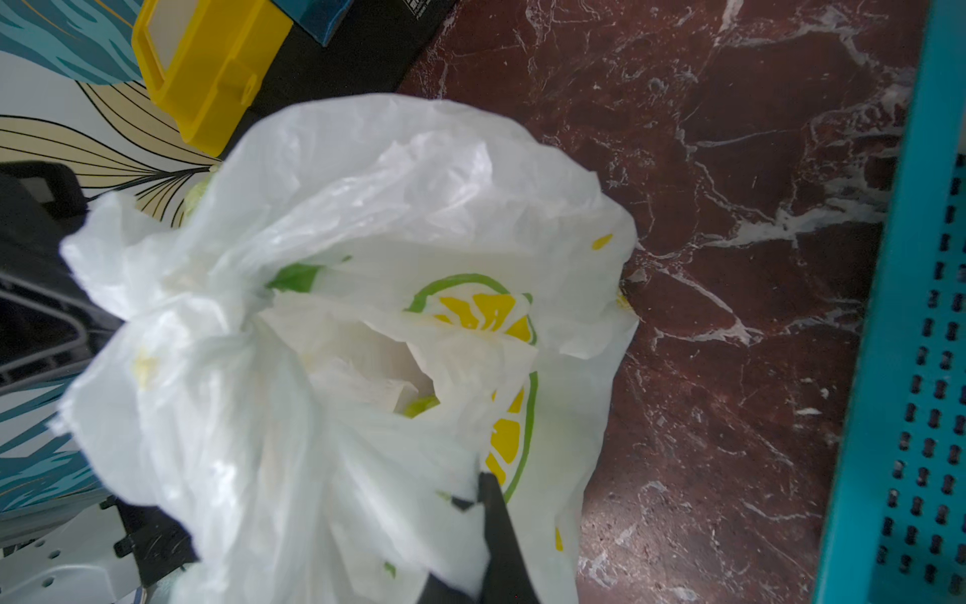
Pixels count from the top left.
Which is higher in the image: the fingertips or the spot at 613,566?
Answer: The fingertips.
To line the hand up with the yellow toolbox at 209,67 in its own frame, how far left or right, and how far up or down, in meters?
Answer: Left: 0.231 meters; up: 0.123 meters.
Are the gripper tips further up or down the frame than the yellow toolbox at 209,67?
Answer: Down.
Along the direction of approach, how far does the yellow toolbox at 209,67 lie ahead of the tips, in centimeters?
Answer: 27.8 centimeters.
